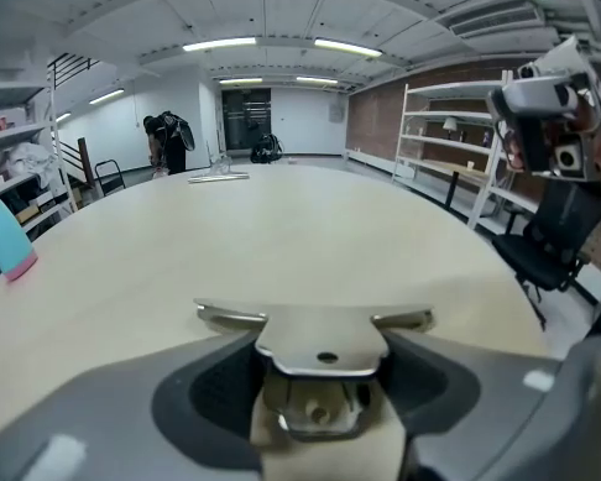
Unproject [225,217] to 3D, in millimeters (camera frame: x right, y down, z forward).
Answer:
(-124, -39, 298)

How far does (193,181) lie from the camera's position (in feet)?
1.665

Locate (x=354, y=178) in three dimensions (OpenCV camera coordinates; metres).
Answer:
(0.161, -0.187, 0.531)

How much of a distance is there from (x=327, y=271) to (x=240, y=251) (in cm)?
10.3

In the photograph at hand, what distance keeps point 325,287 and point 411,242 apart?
147mm

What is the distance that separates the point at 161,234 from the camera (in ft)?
0.841

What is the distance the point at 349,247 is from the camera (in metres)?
0.220

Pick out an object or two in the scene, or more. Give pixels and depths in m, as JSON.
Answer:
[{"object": "person", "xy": [170, 140], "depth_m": 2.167}]

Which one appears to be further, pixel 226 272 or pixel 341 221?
pixel 341 221

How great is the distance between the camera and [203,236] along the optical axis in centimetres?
24.6

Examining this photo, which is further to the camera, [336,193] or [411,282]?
[336,193]

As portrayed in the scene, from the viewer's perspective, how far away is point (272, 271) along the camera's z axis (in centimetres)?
18.5

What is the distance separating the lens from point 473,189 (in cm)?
238.6

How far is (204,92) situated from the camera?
388.0cm

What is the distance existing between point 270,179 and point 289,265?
37.5cm

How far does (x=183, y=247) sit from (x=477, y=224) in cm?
342.6

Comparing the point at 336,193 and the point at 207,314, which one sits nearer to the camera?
the point at 207,314

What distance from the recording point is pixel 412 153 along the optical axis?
132.84 inches
